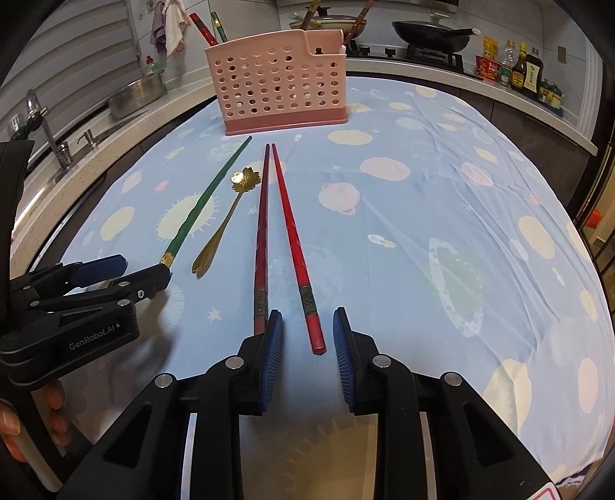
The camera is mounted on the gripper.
The point at (182, 160) or the point at (372, 428), which one's closer? Tell me briefly. The point at (372, 428), I think.
Would you say the point at (313, 322) lies more than 60 mm from where the camera is? True or false? True
How much is the distance from the point at (137, 295) to the point at (182, 160)? A rough figure will do. Tell me briefly. Approximately 238 mm.
